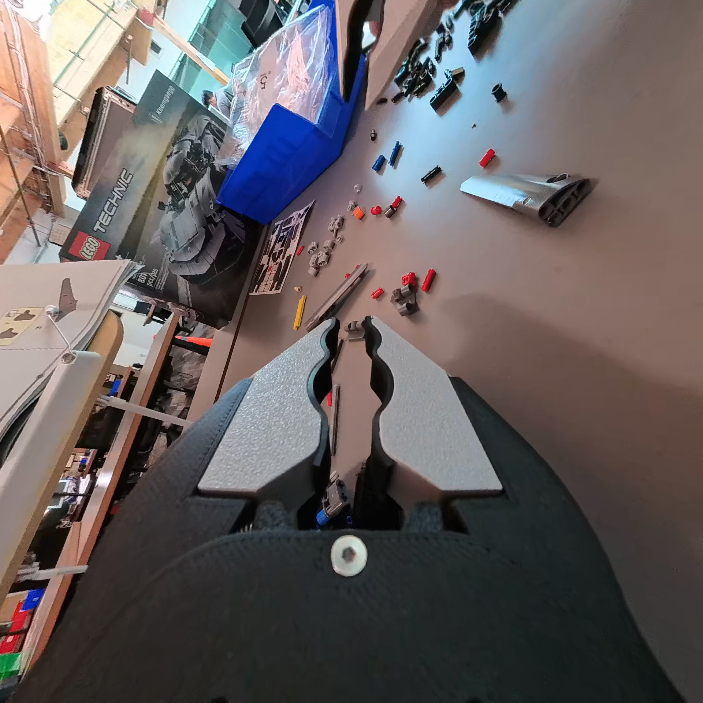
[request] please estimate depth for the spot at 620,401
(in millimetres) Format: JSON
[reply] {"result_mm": 109}
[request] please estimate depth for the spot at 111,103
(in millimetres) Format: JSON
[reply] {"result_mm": 676}
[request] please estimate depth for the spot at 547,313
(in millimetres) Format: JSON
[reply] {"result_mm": 139}
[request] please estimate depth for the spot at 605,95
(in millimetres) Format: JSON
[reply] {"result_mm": 152}
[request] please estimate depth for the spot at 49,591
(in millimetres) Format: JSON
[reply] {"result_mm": 1418}
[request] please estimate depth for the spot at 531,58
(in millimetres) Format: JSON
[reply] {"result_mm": 201}
